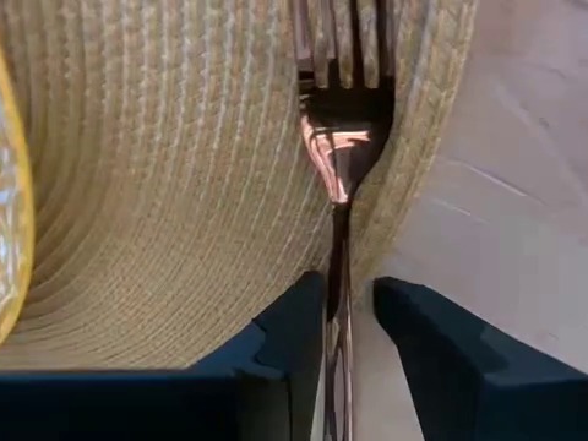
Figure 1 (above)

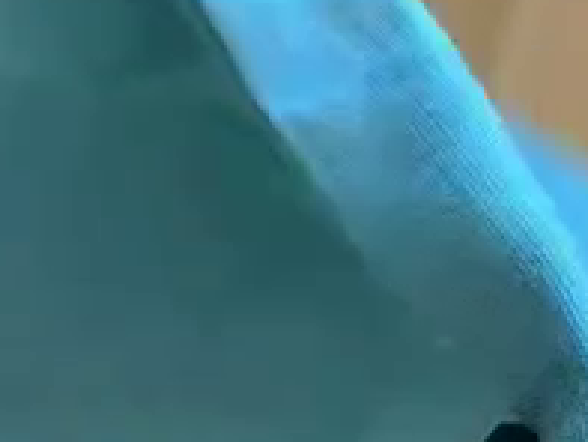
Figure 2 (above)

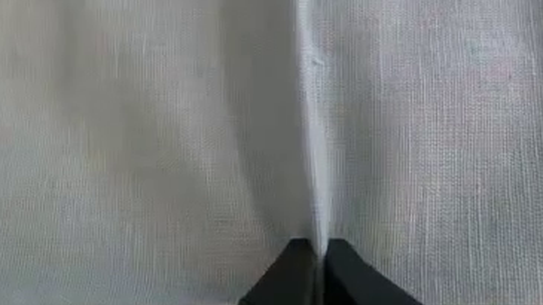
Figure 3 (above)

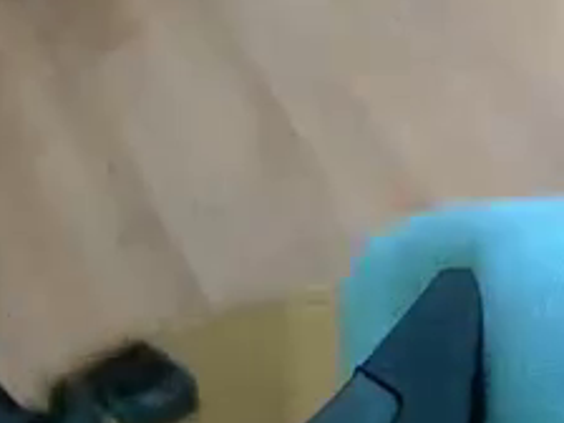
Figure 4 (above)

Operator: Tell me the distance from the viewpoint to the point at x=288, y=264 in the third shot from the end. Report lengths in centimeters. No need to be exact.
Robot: 26 cm
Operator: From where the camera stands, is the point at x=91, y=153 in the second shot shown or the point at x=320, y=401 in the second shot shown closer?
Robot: the point at x=320, y=401 in the second shot shown
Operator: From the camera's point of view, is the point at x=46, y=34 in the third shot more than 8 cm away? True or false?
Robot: true
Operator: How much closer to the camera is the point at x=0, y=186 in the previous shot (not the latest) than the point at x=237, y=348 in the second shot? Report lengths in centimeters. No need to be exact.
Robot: 13 cm
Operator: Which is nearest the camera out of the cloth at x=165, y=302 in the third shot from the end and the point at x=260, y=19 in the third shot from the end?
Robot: the point at x=260, y=19 in the third shot from the end
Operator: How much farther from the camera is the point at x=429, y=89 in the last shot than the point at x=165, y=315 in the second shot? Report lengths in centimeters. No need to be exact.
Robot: 17 cm
